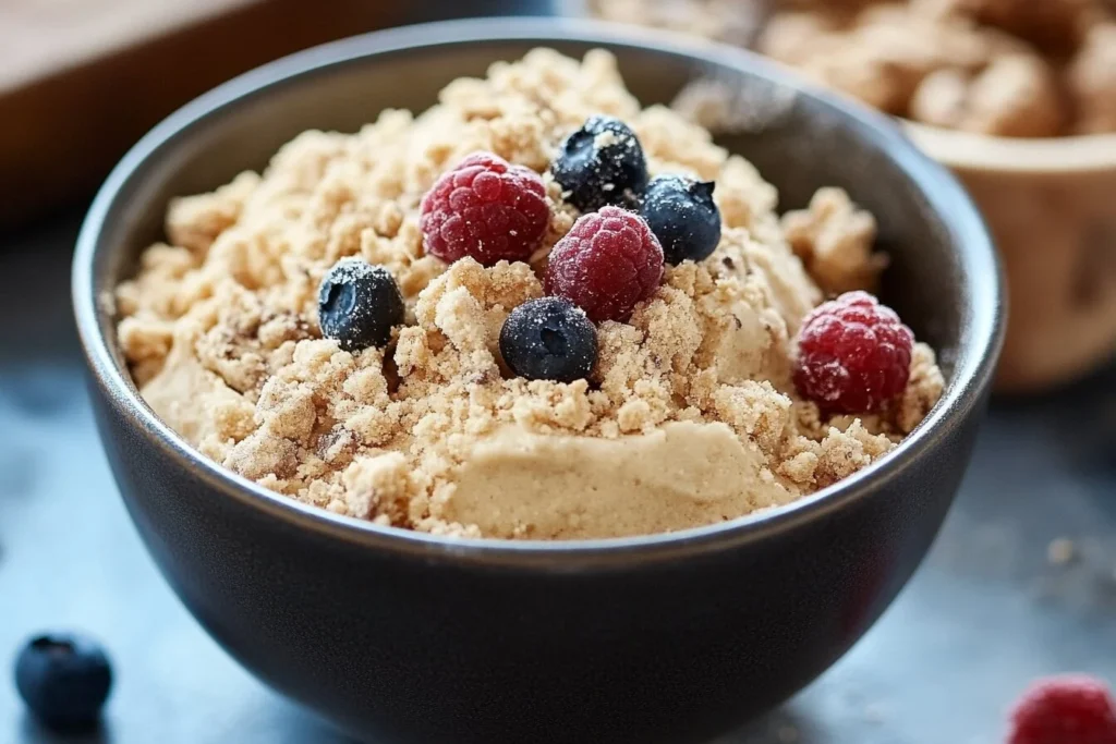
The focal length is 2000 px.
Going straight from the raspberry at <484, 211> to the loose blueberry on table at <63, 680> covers 10 centimeters.
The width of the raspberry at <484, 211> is 2 centimeters.
